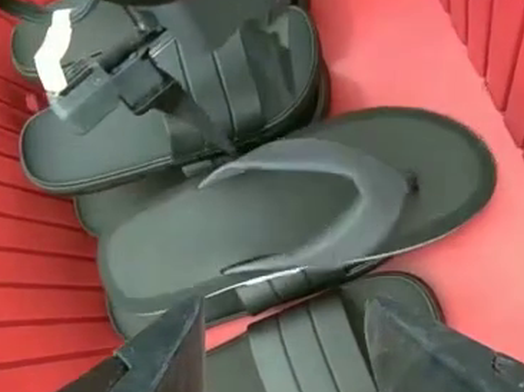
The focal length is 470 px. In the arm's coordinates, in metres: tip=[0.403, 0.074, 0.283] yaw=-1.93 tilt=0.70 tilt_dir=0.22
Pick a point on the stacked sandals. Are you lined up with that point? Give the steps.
Stacked sandals: pixel (239, 96)
Where the gripper would land if lowered vertically: (408, 325)
Gap right in the picture: about -0.093 m
Gap up in the picture: about 0.164 m
Picture right, in the arm's axes = (cos(yaw), sin(yaw)) = (cos(-1.93), sin(-1.93)) = (-0.352, -0.936)
Picture up, in the arm's axes = (-sin(yaw), cos(yaw)) = (0.936, -0.352)
Move = gap right * picture right + gap up * picture up = -0.093 * (-0.352, -0.936) + 0.164 * (0.936, -0.352) = (0.186, 0.029) m
Goal = tip + move = (0.403, 0.074) + (0.186, 0.029) = (0.589, 0.103) m
Distance to move = sqrt(0.186^2 + 0.029^2) = 0.188 m
Lined up (within 0.02 m)? 0.188 >= 0.02, so no
